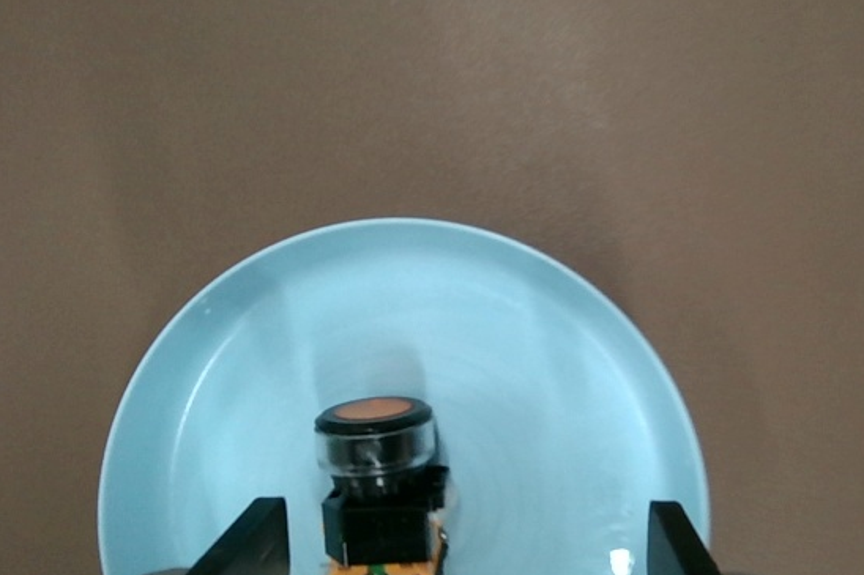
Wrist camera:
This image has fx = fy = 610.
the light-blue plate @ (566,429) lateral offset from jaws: Right 3.0 centimeters.
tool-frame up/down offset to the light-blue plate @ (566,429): Up 1.8 centimeters.
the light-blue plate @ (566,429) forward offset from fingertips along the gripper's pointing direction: 3.8 centimeters.
